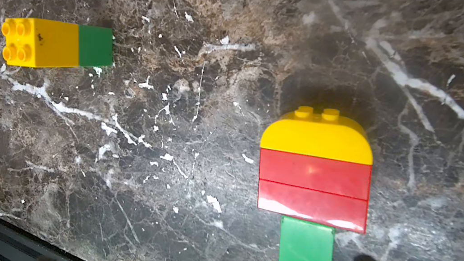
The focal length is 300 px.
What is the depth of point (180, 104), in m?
0.25
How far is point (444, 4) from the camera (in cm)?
17.2
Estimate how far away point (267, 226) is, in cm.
23.1
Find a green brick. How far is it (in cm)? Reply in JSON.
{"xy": [306, 239], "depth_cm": 18.7}
